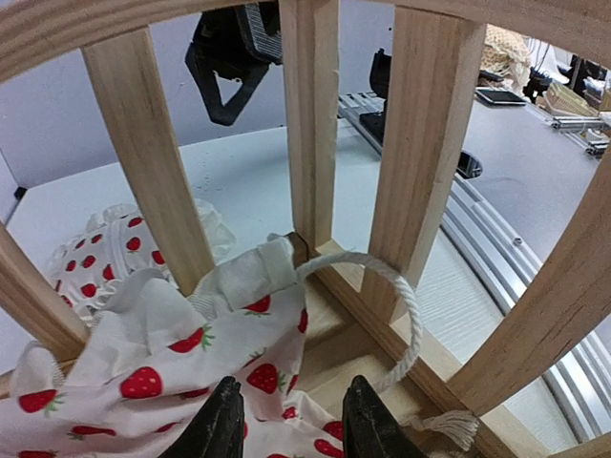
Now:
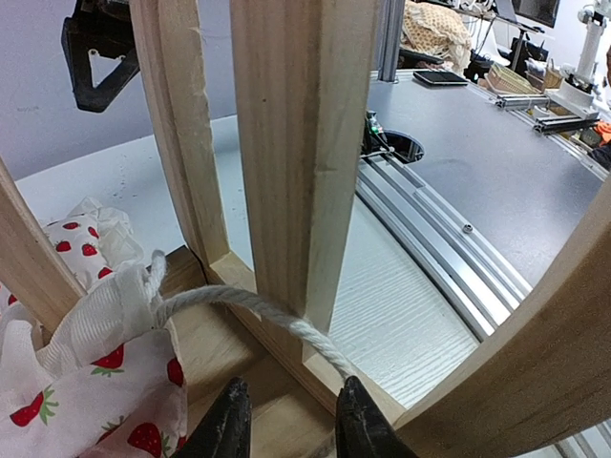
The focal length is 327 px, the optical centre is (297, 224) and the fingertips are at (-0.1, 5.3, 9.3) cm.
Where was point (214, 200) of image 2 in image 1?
[329, 197]
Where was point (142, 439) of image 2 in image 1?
[259, 378]
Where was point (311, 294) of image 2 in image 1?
[412, 264]
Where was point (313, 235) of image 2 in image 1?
[424, 221]
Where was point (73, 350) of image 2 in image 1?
[225, 299]
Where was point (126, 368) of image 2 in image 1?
[273, 312]
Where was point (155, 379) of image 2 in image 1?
[291, 322]
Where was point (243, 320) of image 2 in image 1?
[338, 292]
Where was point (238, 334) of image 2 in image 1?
[331, 305]
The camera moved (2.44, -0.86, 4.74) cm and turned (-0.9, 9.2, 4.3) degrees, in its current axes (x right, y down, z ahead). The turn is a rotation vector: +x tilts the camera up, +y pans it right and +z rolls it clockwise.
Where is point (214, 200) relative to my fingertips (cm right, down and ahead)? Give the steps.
Match in image 1: (329, 197)
Lens distortion: small
With the camera's turn undone = (329, 197) rotated by (0.9, -9.2, -4.3) degrees = (274, 192)
Parallax in x = 274 - 214 = 60 px
Pixels from centre = 274 - 297 = -23 px
Depth = (focal length * move right - pixels from centre * move ahead) / parallax = (327 * 2.44 - (-23) * 4.74) / 60 = (797.88 - (-109.02)) / 60 = 906.9 / 60 = 15.1 cm
Right of the camera = (x - centre x) * depth / focal length = (214 - 297) * 15.1 / 327 = -3.8 cm
Down from the camera = (y - centre y) * depth / focal length = (200 - 224) * 15.1 / 327 = -1.1 cm
From the fingertips = (right, down, depth) - fingertips = (-3.8, -1.1, 15.1) - (-0.1, 5.3, 9.3) = (-3.7, -6.4, 5.8) cm
Between the fingers? no
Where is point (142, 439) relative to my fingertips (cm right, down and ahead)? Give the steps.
Match in image 1: (259, 378)
Lens distortion: too large to triangulate
Estimated depth ≈ 9.9 cm
Right of the camera ≈ -6.1 cm
Down from the camera ≈ 8.5 cm
From the fingertips = (right, down, depth) - fingertips = (-6.1, 8.5, 9.9) - (-0.1, 5.3, 9.3) = (-6.0, 3.2, 0.6) cm
Between the fingers? no
